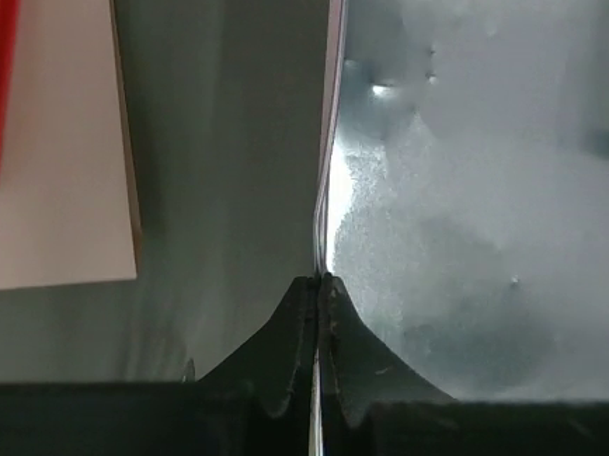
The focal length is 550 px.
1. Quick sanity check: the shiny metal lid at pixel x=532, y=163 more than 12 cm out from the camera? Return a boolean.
True
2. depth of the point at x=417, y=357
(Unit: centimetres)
Maybe 20.5 cm.
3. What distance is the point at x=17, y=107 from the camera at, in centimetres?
It's roughly 16.2 cm from the lens.
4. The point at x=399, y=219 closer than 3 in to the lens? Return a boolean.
False
